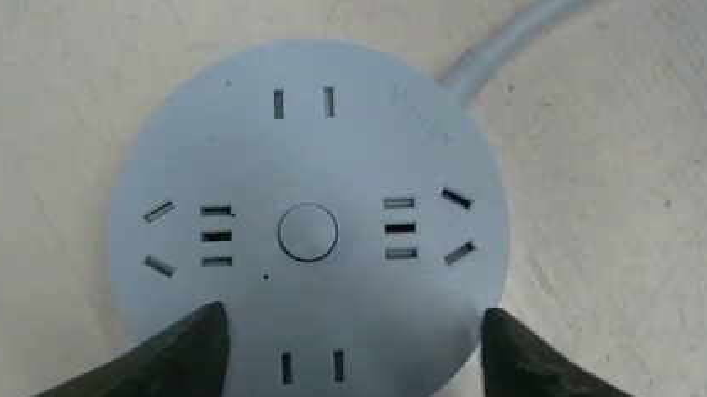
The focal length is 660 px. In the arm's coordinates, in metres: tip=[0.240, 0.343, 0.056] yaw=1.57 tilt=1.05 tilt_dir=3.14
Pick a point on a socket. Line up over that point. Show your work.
Socket: at (310, 189)
Where the gripper would land: (354, 326)
Offset right in the picture: about -0.012 m
Offset up in the picture: about 0.034 m
Picture right, in the arm's axes = (cos(yaw), sin(yaw)) = (cos(1.57), sin(1.57)) = (0.001, 1.000)
Picture up, in the arm's axes = (-sin(yaw), cos(yaw)) = (-1.000, 0.001)
Move = offset right * picture right + offset up * picture up = -0.012 * (0.001, 1.000) + 0.034 * (-1.000, 0.001) = (-0.034, -0.012) m
New position = tip + move = (0.240, 0.343) + (-0.034, -0.012) = (0.206, 0.331) m
Length of the move = sqrt((-0.034)^2 + (-0.012)^2) = 0.036 m
Lined up already (within 0.02 m)? 0.036 >= 0.02, so no
